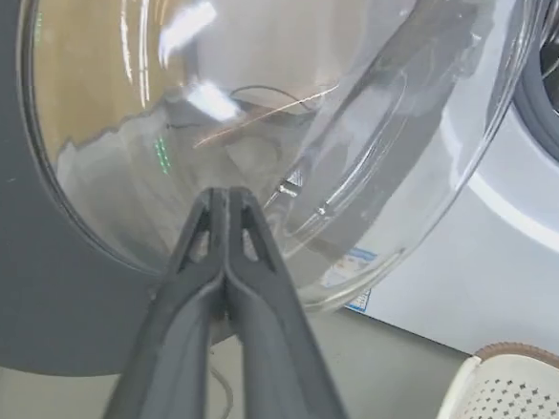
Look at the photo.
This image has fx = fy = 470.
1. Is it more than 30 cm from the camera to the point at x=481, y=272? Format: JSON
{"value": true}
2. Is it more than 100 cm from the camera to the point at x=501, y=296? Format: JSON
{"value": false}
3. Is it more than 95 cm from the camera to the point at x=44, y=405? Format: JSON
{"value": false}
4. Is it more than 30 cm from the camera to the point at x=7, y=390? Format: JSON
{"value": true}
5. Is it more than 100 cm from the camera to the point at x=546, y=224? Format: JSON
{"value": false}
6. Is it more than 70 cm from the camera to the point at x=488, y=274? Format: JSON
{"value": false}
